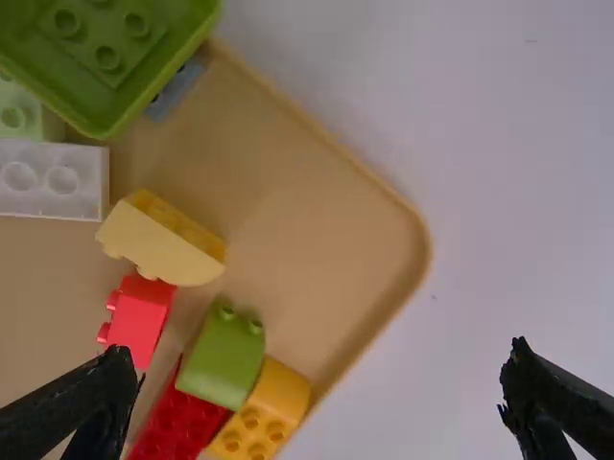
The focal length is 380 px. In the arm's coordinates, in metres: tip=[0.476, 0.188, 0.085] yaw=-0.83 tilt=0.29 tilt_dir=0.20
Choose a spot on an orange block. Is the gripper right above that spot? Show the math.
Orange block: pixel (264, 412)
Spot straight below the gripper: (285, 260)
Offset right in the image: about -0.014 m
Offset up in the image: about -0.078 m
Image right, in the arm's axes = (cos(yaw), sin(yaw)) = (cos(-0.83), sin(-0.83)) = (0.675, -0.738)
Image up, in the arm's axes = (-sin(yaw), cos(yaw)) = (0.738, 0.675)
Move = offset right * image right + offset up * image up = -0.014 * (0.675, -0.738) + (-0.078) * (0.738, 0.675) = (-0.067, -0.042) m
Target = tip + move = (0.476, 0.188) + (-0.067, -0.042) = (0.409, 0.146) m
Length of the move = sqrt((-0.067)^2 + (-0.042)^2) = 0.079 m
Lined up (within 0.02 m)? 0.079 >= 0.02, so no
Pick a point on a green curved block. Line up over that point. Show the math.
Green curved block: pixel (222, 359)
Spot straight below the gripper: (285, 260)
Offset right in the image: about -0.033 m
Offset up in the image: about -0.042 m
Image right, in the arm's axes = (cos(yaw), sin(yaw)) = (cos(-0.83), sin(-0.83)) = (0.675, -0.738)
Image up, in the arm's axes = (-sin(yaw), cos(yaw)) = (0.738, 0.675)
Move = offset right * image right + offset up * image up = -0.033 * (0.675, -0.738) + (-0.042) * (0.738, 0.675) = (-0.053, -0.004) m
Target = tip + move = (0.476, 0.188) + (-0.053, -0.004) = (0.423, 0.184) m
Length of the move = sqrt((-0.053)^2 + (-0.004)^2) = 0.053 m
Lined up before the move (within 0.02 m)? 0.053 >= 0.02, so no
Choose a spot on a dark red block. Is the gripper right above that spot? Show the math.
Dark red block: pixel (177, 423)
Spot straight below the gripper: (285, 260)
Offset right in the image: about -0.058 m
Offset up in the image: about -0.078 m
Image right, in the arm's axes = (cos(yaw), sin(yaw)) = (cos(-0.83), sin(-0.83)) = (0.675, -0.738)
Image up, in the arm's axes = (-sin(yaw), cos(yaw)) = (0.738, 0.675)
Move = offset right * image right + offset up * image up = -0.058 * (0.675, -0.738) + (-0.078) * (0.738, 0.675) = (-0.097, -0.010) m
Target = tip + move = (0.476, 0.188) + (-0.097, -0.010) = (0.379, 0.178) m
Length of the move = sqrt((-0.097)^2 + (-0.010)^2) = 0.098 m
Lined up (within 0.02 m)? 0.098 >= 0.02, so no
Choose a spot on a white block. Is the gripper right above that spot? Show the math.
White block: pixel (52, 182)
Spot straight below the gripper: (285, 260)
Offset right in the image: about -0.099 m
Offset up in the image: about 0.043 m
Image right, in the arm's axes = (cos(yaw), sin(yaw)) = (cos(-0.83), sin(-0.83)) = (0.675, -0.738)
Image up, in the arm's axes = (-sin(yaw), cos(yaw)) = (0.738, 0.675)
Move = offset right * image right + offset up * image up = -0.099 * (0.675, -0.738) + 0.043 * (0.738, 0.675) = (-0.035, 0.102) m
Target = tip + move = (0.476, 0.188) + (-0.035, 0.102) = (0.441, 0.290) m
Length of the move = sqrt((-0.035)^2 + 0.102^2) = 0.108 m
Lined up (within 0.02 m)? 0.108 >= 0.02, so no
